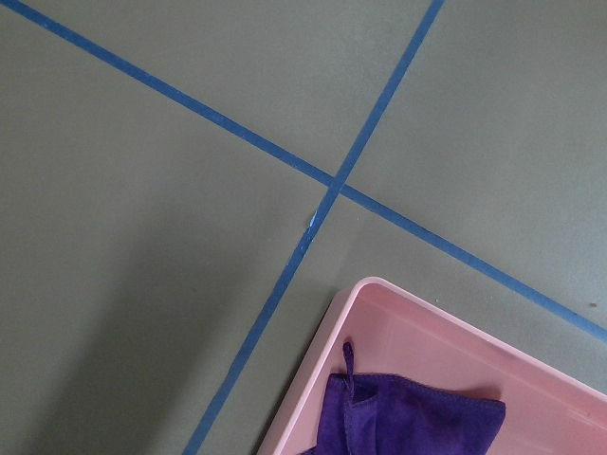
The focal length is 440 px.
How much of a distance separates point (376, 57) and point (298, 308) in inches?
9.43

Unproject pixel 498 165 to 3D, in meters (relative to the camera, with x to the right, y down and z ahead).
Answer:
(0.180, -0.056, 0.407)

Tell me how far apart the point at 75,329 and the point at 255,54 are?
280 millimetres

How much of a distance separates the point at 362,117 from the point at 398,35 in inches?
3.44

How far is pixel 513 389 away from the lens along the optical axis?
384 millimetres

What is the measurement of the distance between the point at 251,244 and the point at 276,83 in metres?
0.14

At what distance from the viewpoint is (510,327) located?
39.2cm

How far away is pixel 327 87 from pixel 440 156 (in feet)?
0.40

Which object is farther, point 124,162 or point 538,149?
point 538,149

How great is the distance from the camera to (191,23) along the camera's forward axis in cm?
39.1

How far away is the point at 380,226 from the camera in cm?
38.9

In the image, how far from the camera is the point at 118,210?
36.8cm

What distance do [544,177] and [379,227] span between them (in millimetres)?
166

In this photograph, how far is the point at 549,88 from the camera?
0.42m

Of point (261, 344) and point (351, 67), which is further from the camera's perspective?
point (351, 67)

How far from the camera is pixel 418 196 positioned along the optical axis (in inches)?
15.58

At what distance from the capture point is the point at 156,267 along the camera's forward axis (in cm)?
36.6

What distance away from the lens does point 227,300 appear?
0.37 meters

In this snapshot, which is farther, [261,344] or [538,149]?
[538,149]

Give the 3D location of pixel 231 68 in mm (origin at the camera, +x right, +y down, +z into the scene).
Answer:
(-65, -140, 390)

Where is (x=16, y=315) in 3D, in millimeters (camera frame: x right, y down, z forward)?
(-231, 72, 351)
